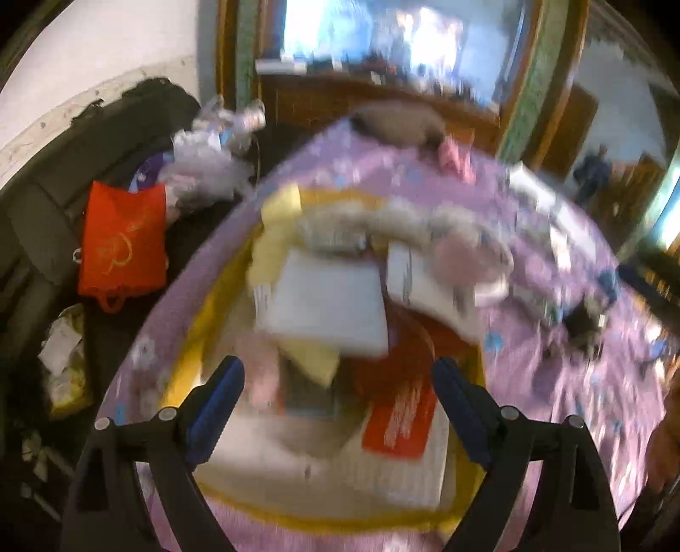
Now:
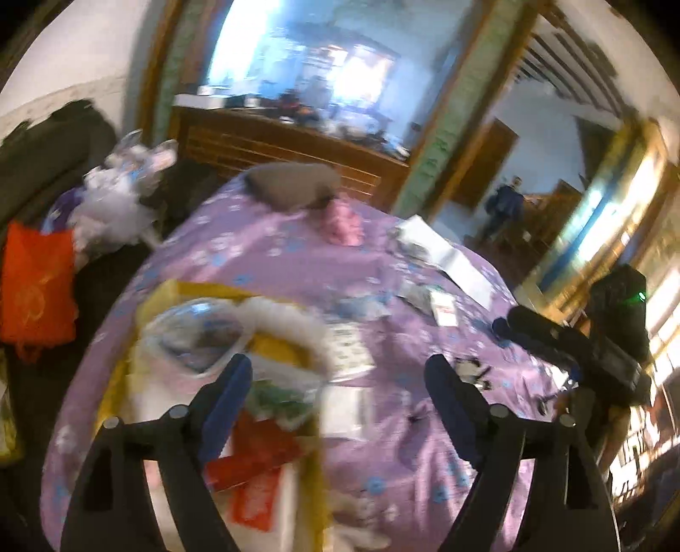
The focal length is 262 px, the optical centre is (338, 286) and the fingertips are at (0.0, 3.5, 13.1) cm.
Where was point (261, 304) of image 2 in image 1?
[402, 208]
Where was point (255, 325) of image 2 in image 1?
[398, 226]
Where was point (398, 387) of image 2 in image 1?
[530, 319]
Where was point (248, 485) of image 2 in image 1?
[390, 402]
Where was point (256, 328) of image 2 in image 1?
[398, 230]
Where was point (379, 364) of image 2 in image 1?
[510, 292]
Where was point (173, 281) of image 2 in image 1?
[297, 190]
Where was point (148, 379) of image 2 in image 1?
[282, 267]
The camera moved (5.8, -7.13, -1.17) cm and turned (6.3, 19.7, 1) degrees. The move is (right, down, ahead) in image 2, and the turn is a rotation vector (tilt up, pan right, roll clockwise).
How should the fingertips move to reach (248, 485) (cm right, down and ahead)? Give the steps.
Same point in image 1: (390, 402)
Lens distortion: too large to triangulate
Depth ≈ 15.4 cm
Right of the camera ≈ -7.2 cm
Down from the camera ≈ 15.9 cm
Offset = (right, down, depth) - fingertips = (-7.2, 15.9, 15.4) - (0.0, 3.5, 13.1) = (-7.2, 12.4, 2.3) cm
Between the fingers? no
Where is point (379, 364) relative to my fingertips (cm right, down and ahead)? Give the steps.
Same point in image 1: (510, 292)
Lens distortion: too large to triangulate
Depth ≈ 34.8 cm
Right of the camera ≈ 5.6 cm
Down from the camera ≈ 10.8 cm
Offset = (right, down, depth) - fingertips = (5.6, 10.8, 34.8) - (0.0, 3.5, 13.1) = (5.6, 7.3, 21.7) cm
Between the fingers? no
